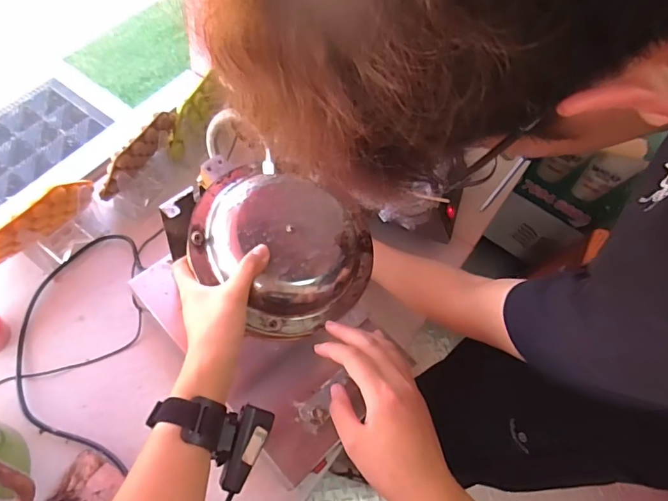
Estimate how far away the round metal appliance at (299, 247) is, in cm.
47.2
